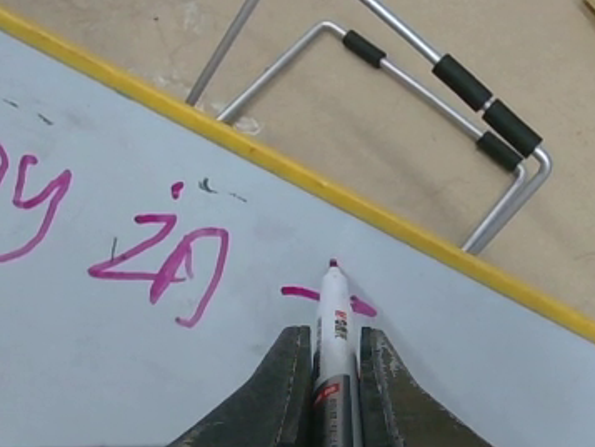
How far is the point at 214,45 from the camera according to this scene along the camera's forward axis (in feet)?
1.296

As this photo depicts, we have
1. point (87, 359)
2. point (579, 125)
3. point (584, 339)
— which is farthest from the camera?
point (579, 125)

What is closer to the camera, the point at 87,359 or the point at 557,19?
the point at 87,359

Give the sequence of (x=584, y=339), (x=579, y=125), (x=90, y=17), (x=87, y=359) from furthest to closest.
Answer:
(x=90, y=17)
(x=579, y=125)
(x=87, y=359)
(x=584, y=339)

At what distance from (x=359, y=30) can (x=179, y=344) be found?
24.8 cm

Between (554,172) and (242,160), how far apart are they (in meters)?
0.229

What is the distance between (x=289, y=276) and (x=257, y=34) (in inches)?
9.08

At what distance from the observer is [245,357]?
21.6 cm

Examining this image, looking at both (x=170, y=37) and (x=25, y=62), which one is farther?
(x=170, y=37)

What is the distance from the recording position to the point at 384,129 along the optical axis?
37.4 centimetres

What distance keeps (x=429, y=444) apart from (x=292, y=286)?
0.128m

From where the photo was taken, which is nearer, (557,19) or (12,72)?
(12,72)

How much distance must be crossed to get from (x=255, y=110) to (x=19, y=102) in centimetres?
18.7

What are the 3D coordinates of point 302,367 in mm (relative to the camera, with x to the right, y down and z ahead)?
(1, 25, 115)

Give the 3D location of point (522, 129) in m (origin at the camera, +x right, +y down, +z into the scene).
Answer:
(0.091, -0.038, 0.262)

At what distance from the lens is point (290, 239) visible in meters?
0.202

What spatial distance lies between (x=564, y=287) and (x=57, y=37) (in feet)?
0.880

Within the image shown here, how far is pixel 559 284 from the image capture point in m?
0.339

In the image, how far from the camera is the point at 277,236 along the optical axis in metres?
0.203

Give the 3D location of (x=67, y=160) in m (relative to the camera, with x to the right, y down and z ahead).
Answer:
(-0.070, -0.019, 0.208)

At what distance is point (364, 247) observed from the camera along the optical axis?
0.654 ft

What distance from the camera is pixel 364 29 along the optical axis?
0.397 metres

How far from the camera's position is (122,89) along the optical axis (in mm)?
198
